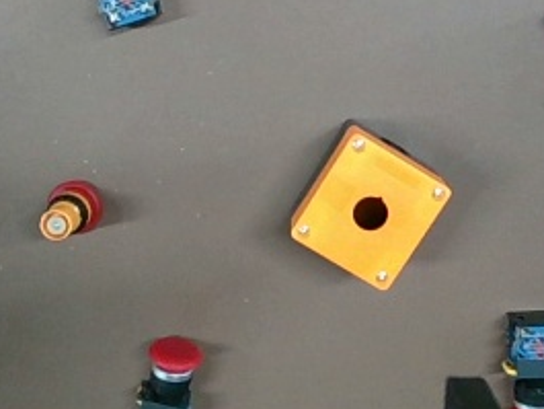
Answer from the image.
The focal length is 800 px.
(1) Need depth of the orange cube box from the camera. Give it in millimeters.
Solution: Depth: 504 mm.
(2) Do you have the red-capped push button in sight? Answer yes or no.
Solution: Yes.
